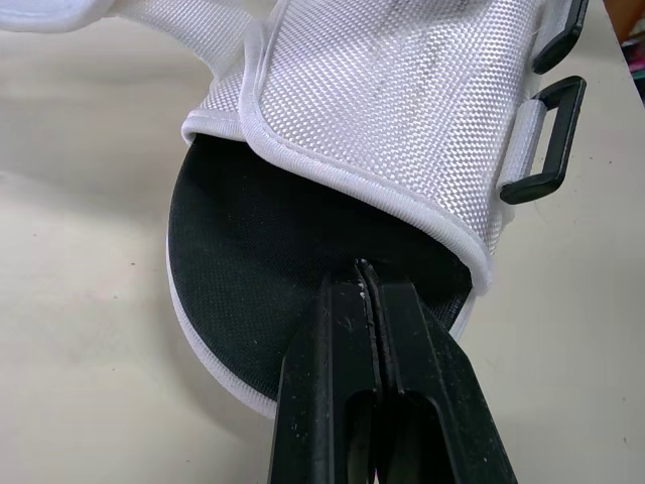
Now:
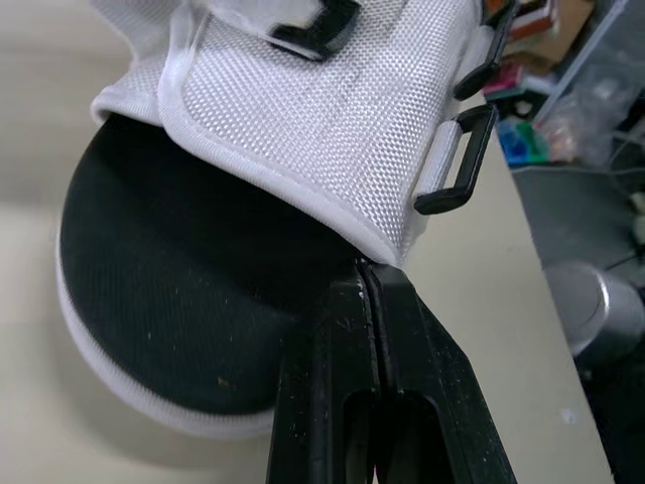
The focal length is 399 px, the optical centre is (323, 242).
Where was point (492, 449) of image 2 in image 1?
on the gripper
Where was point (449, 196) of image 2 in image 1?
moved
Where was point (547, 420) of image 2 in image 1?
out of view
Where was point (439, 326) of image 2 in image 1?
on the gripper
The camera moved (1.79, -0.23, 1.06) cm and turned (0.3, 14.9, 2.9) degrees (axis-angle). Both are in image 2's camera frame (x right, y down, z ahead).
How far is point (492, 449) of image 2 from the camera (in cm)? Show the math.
Same point in image 1: it moves with the camera, so can't triangulate
Depth by eye ≈ 5.4 cm
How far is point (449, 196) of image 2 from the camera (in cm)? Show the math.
Same point in image 1: it moved, so can't triangulate
Depth by eye ≈ 9.3 cm
